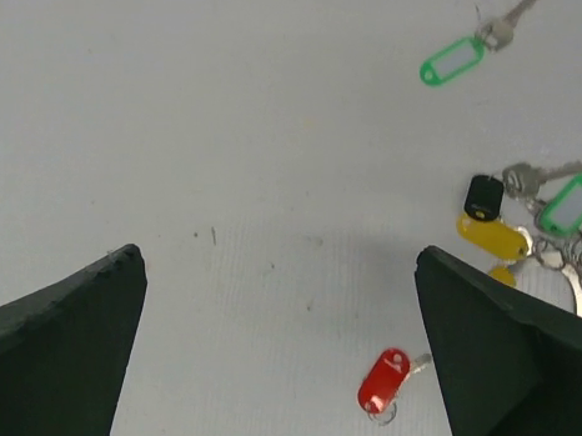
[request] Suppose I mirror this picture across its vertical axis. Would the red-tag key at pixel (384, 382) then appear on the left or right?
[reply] Left.
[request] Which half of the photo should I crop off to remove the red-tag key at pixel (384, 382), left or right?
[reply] Right.
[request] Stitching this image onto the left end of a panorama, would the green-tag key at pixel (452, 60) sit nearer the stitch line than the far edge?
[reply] Yes.
